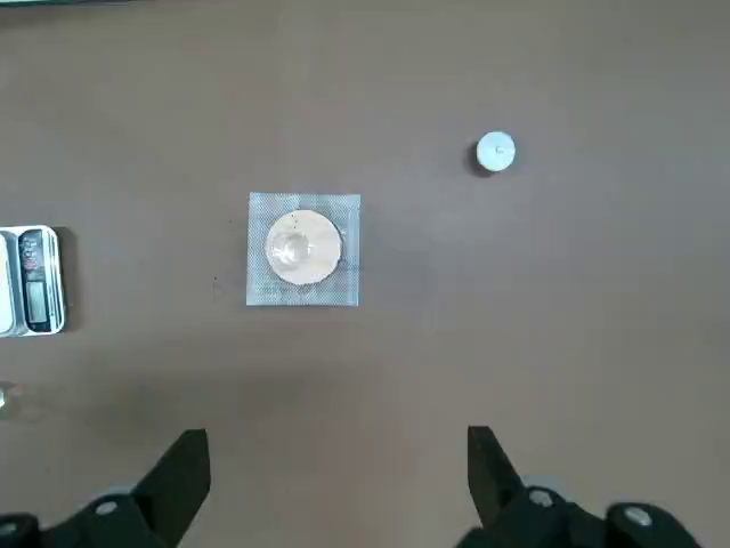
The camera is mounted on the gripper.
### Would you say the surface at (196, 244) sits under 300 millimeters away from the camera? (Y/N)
N.

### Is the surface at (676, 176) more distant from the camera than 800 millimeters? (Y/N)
N.

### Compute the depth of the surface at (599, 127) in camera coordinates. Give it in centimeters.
Approximately 62 centimeters.

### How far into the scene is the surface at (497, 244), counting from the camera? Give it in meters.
Approximately 0.62 meters.

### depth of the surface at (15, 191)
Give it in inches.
Approximately 24 inches.

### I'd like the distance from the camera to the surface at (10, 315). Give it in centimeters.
Approximately 58 centimeters.

